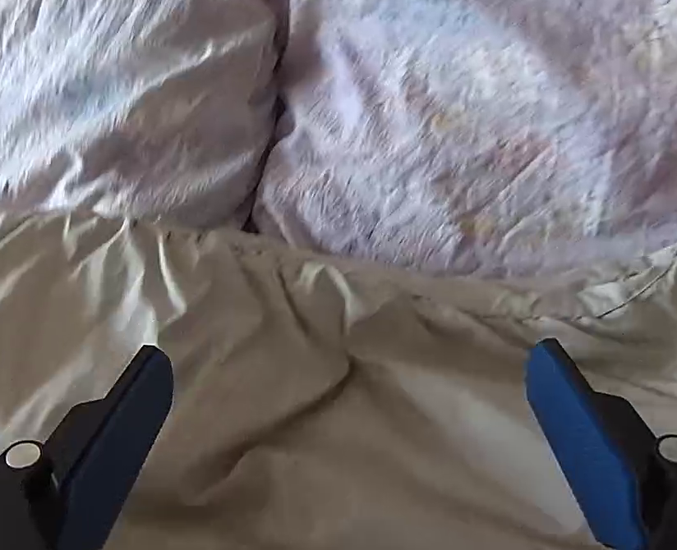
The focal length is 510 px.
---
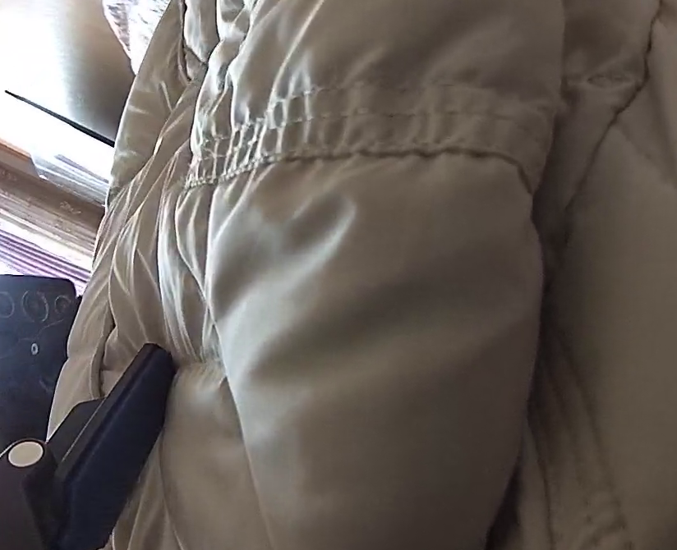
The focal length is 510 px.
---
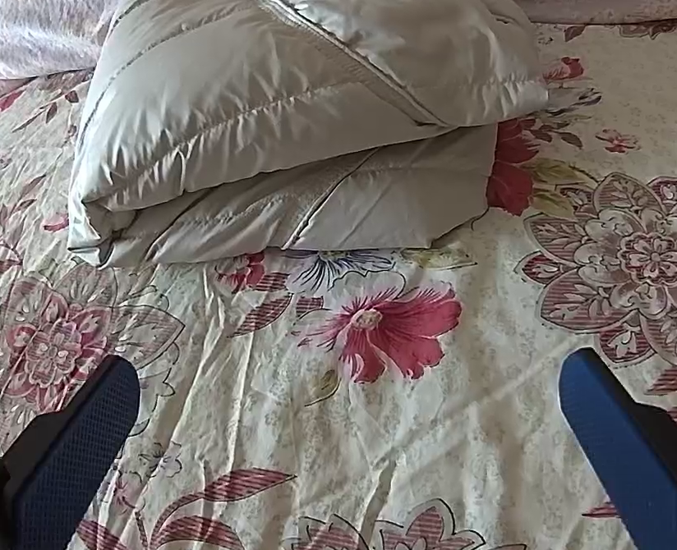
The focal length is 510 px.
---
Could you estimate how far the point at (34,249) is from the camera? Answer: Around 37.1 cm.
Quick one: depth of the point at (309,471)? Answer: Around 22.4 cm.
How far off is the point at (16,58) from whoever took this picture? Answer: Around 55.2 cm.
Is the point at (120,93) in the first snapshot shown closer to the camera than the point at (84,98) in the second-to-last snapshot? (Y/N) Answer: Y.
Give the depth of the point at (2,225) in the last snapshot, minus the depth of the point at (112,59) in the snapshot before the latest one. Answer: -56.5 cm.
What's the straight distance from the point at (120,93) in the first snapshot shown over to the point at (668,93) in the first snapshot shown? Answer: Around 36.3 cm.
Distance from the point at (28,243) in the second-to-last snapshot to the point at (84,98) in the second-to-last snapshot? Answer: Around 151.4 cm.
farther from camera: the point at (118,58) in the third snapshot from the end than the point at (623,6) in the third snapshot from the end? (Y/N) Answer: Y.
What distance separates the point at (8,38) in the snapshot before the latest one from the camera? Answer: Around 102.7 cm.
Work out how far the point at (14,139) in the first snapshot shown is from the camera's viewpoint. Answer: Around 38.1 cm.
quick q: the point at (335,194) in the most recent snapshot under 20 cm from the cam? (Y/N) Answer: N.
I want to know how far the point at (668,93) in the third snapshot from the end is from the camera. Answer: Around 22.9 cm.
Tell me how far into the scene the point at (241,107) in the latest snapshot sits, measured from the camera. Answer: Around 23.7 cm.
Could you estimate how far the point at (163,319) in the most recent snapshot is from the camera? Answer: Around 29.5 cm.
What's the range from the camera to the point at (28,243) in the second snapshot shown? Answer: Around 239.8 cm.
